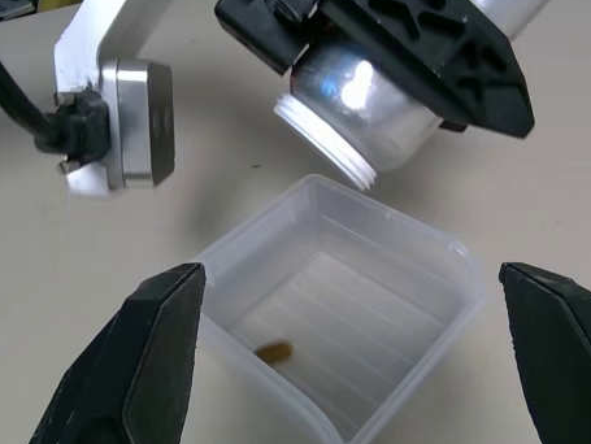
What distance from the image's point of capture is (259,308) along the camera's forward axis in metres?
0.258

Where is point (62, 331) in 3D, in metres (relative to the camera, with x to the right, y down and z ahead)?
(-0.118, 0.056, 0.261)

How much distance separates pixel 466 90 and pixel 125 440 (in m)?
0.161

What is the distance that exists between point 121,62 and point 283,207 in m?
0.111

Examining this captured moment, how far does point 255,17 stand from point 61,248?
0.671 feet

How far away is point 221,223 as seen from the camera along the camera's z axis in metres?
0.316

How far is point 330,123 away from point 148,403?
130mm

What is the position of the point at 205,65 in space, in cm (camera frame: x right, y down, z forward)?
(-8.7, -15.1, 50.8)

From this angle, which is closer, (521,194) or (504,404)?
(504,404)

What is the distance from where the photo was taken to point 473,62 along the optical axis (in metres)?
0.180

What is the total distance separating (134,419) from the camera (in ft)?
0.252

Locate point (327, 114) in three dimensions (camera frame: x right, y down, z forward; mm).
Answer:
(12, -39, 190)

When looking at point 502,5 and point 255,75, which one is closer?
point 502,5

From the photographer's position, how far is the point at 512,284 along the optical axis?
11.8 centimetres

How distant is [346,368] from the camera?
0.230 meters

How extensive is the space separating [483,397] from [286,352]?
89 millimetres

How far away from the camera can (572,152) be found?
0.332 meters

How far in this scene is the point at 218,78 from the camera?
19.00 inches

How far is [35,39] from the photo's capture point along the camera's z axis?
598 mm

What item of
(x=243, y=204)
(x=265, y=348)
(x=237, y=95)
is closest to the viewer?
(x=265, y=348)

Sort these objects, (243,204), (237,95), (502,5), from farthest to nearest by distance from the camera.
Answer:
(237,95)
(243,204)
(502,5)

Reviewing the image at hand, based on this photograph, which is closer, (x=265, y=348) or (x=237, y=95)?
(x=265, y=348)

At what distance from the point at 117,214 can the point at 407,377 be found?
21.6 centimetres
